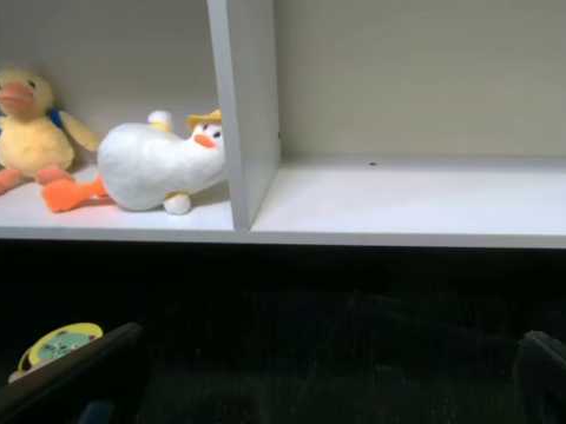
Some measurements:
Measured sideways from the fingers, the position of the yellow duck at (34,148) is 303 mm left.
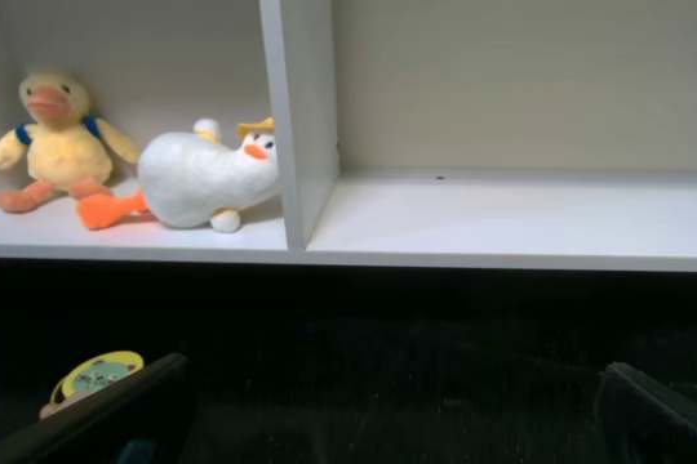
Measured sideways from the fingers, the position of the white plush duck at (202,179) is 149 mm left.
